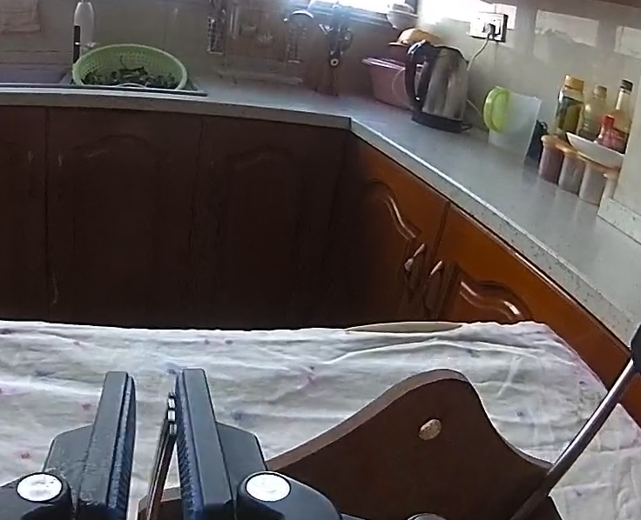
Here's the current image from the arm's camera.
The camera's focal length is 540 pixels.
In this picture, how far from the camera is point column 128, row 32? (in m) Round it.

Roughly 1.5m from the viewpoint.

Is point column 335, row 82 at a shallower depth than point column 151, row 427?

No

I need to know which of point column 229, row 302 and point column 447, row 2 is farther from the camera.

I think point column 447, row 2.

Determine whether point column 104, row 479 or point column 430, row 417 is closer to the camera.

It looks like point column 104, row 479 is nearer.

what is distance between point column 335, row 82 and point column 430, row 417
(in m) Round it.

Around 1.6m.

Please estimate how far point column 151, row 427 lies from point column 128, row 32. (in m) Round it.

~1.5m

